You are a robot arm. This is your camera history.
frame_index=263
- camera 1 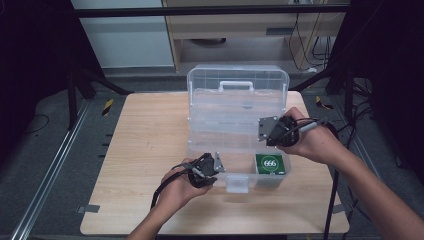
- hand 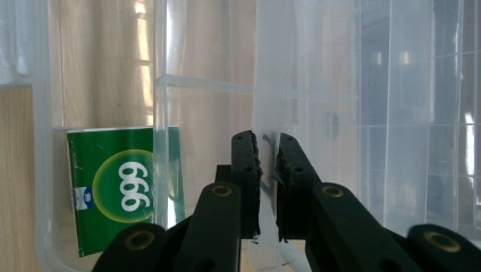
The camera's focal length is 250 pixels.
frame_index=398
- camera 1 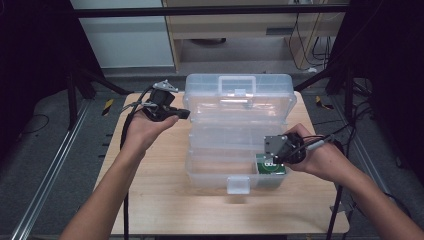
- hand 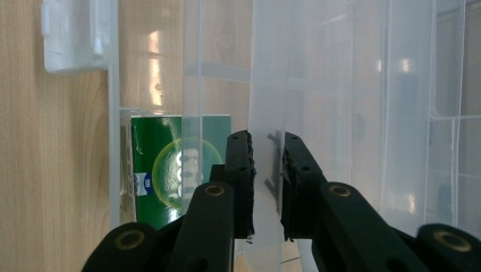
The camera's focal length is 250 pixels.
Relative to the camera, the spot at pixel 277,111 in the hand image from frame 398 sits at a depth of 4 in.
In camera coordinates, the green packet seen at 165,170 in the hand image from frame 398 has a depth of 7 in.
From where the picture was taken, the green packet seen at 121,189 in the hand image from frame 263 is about 7 in away.
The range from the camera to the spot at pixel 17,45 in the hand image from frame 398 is 7 in.
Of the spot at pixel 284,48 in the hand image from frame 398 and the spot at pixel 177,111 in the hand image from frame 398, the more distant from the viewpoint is the spot at pixel 177,111 in the hand image from frame 398.
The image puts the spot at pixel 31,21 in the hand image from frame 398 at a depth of 8 in.
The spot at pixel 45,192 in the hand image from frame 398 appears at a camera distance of 8 in.
